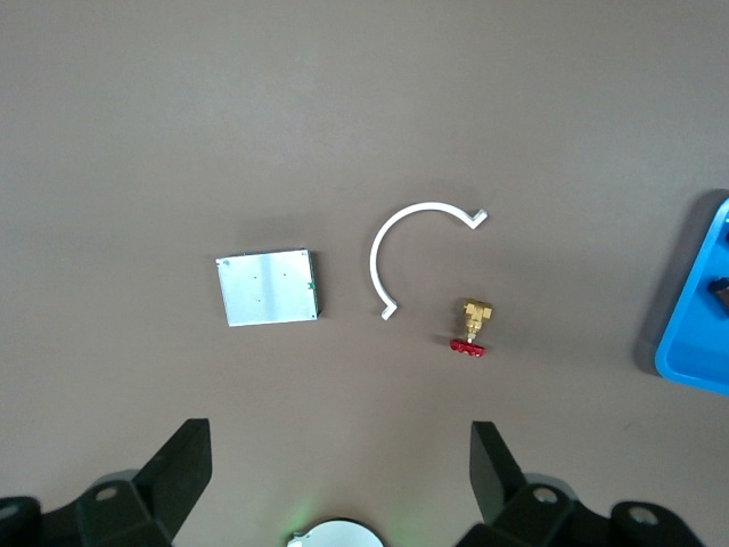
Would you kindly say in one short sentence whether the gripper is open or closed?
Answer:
The gripper is open.
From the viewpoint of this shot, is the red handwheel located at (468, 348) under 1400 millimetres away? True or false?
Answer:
True.
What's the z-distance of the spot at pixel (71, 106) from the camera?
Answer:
Around 610 millimetres.
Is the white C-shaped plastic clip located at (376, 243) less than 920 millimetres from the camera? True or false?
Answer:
True.
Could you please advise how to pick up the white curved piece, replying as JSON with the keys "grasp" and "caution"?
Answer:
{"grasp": "Close the fingers across the thin band near the middle of the curve.", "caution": "Use gentle force, so that the thin band does not bend or slip."}
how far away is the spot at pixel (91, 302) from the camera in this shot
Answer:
Around 675 millimetres.
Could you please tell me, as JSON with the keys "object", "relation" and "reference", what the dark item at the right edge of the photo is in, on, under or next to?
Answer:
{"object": "dark item", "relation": "in", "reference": "blue tray"}
